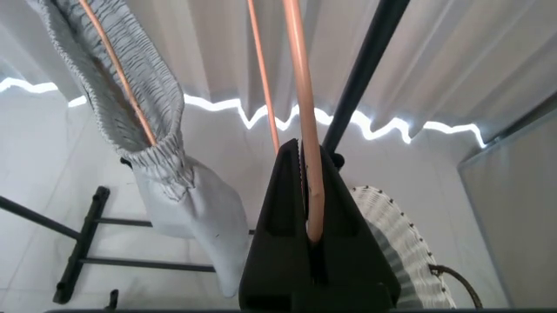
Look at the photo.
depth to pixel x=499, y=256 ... 111.0 cm
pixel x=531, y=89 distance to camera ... 115.6 cm
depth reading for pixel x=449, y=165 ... 135.0 cm
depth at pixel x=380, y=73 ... 117.7 cm
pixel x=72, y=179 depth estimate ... 113.0 cm
